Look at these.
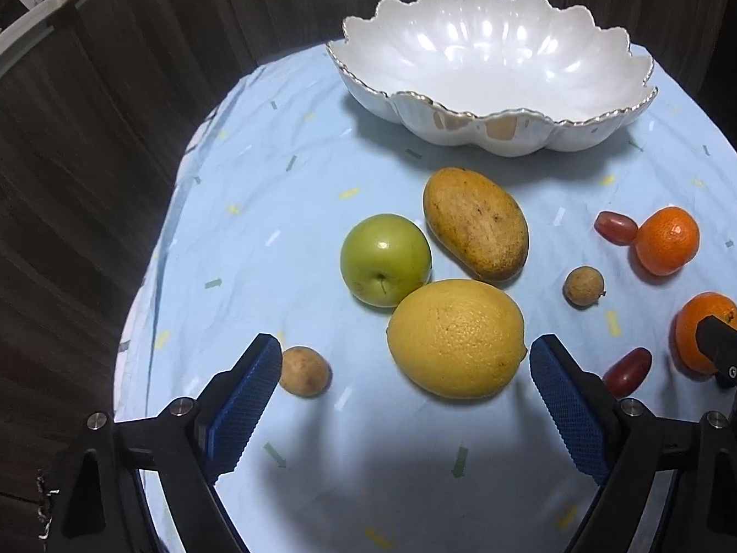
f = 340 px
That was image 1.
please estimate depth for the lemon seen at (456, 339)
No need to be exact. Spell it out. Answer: one hundred twenty-four millimetres
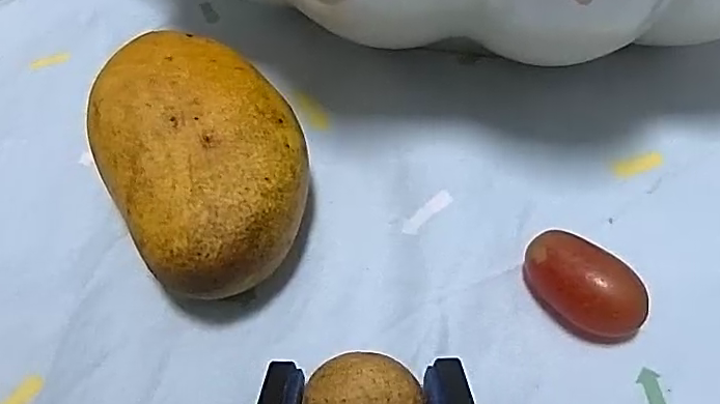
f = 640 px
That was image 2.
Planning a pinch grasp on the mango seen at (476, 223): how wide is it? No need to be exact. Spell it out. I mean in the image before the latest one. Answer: forty-seven millimetres
